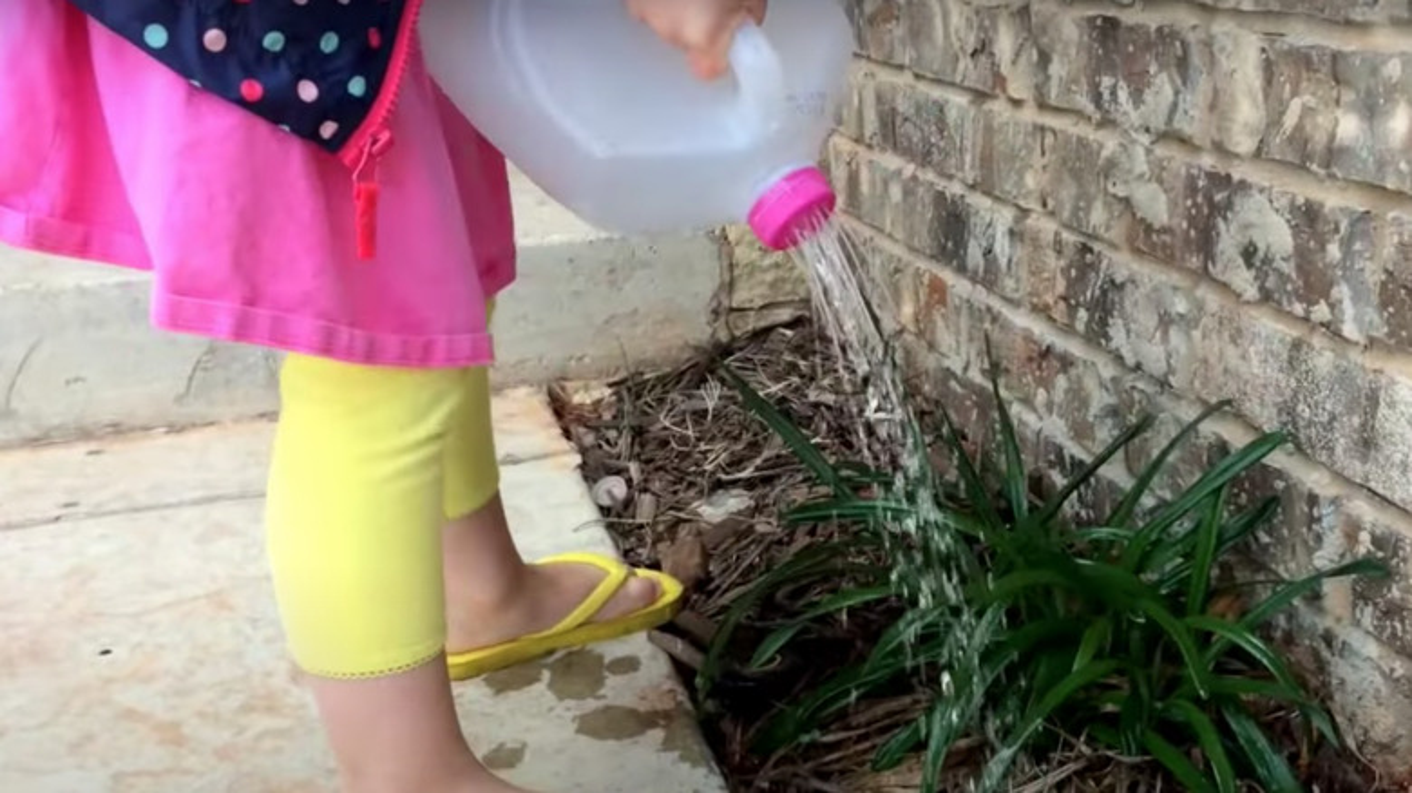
Question: How long is the pink sprinkler cap located at <793, 209> please?
Answer: 0.04 m

Question: Please estimate how far the yellow flip flop located at <576, 620> lies from the pink sprinkler cap located at <793, 209>.
Answer: 0.40 m

Question: Please tell me the depth of the pink sprinkler cap located at <793, 209> as seen from the camera.
Answer: 1.18 m

Question: Find the distance between the yellow flip flop located at <576, 620> and the camera.
Answer: 1.49 m

